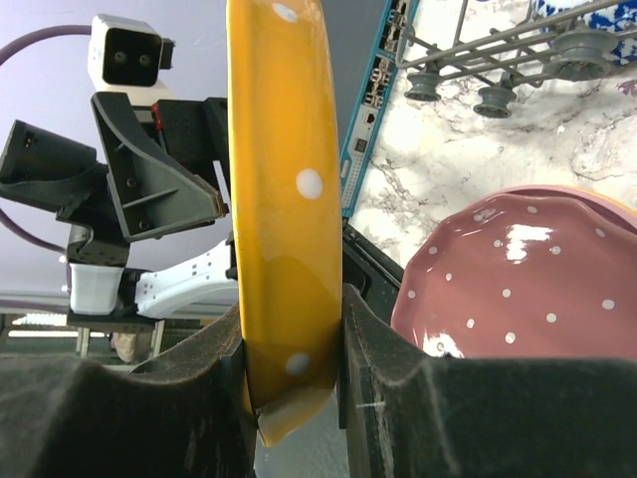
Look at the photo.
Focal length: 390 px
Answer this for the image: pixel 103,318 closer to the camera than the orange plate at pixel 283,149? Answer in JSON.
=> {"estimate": false}
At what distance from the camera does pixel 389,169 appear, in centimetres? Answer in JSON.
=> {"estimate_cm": 48.2}
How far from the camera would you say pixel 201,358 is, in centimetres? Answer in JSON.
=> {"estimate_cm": 8.1}
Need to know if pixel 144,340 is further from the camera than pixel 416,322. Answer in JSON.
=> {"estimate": true}
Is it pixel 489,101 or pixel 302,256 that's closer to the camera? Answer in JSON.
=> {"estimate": "pixel 302,256"}
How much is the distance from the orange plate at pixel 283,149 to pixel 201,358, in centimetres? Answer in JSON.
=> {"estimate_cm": 4.9}
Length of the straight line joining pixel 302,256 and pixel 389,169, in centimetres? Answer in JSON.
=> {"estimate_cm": 40.9}
